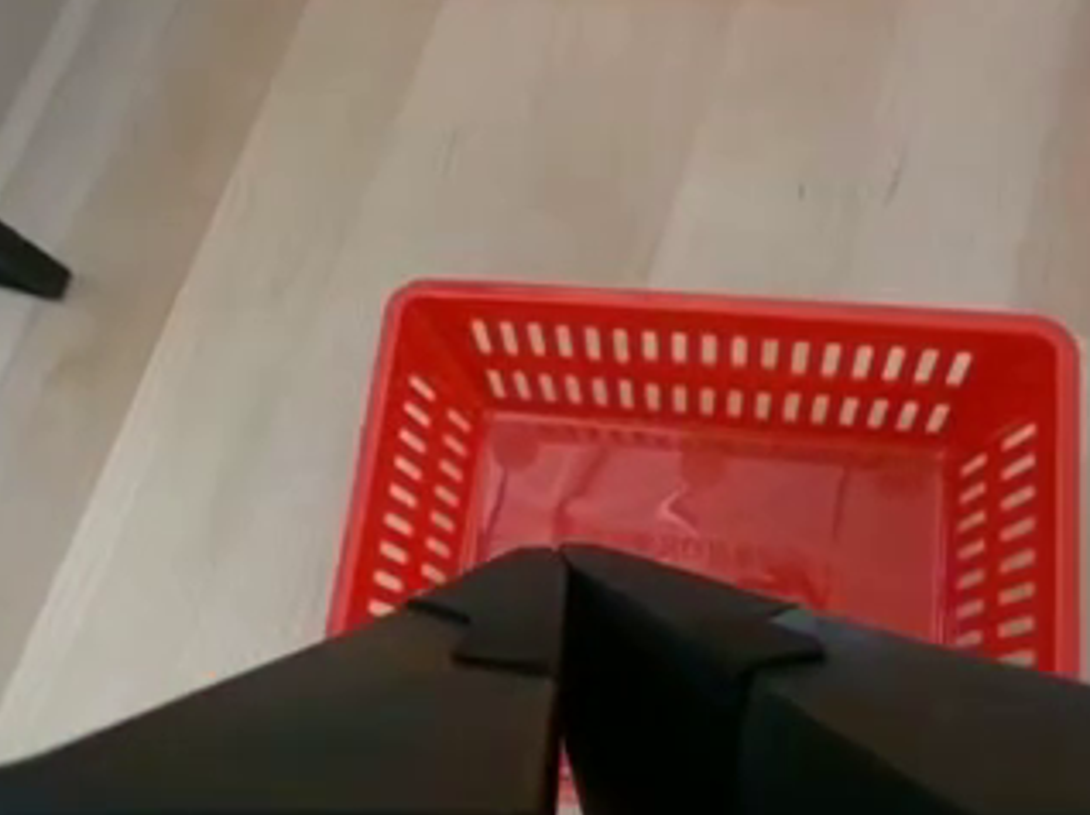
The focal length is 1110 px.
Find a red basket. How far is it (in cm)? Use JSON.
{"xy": [820, 450], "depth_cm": 28.5}
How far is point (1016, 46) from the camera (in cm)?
31.0
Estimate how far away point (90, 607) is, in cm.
31.7
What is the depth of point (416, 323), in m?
0.263
